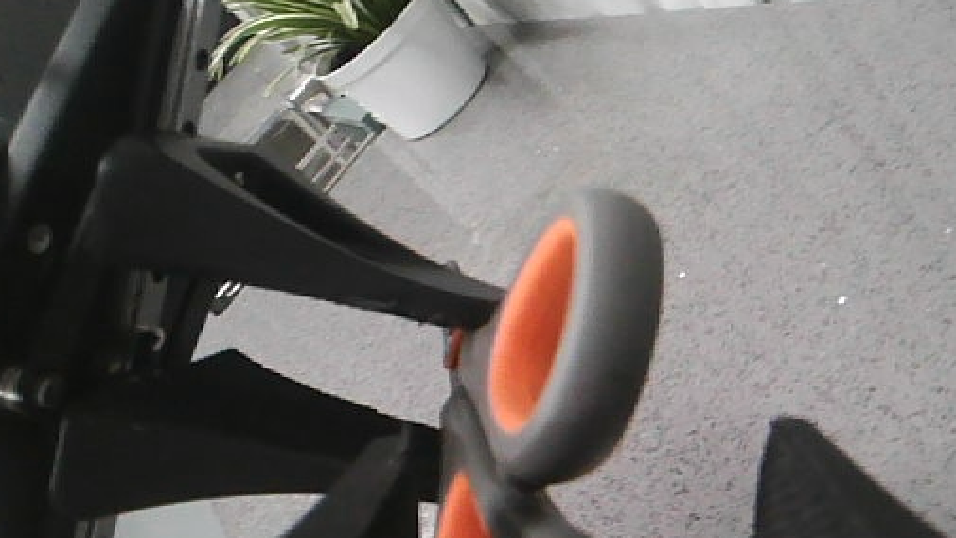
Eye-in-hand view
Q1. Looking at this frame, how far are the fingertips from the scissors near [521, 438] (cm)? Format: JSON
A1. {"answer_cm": 1.2}

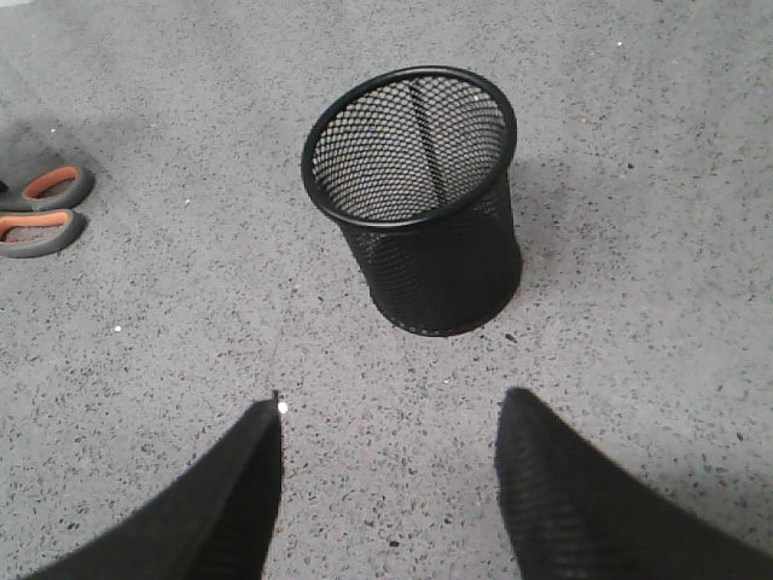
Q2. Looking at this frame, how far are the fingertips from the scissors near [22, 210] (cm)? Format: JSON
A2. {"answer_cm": 41.3}

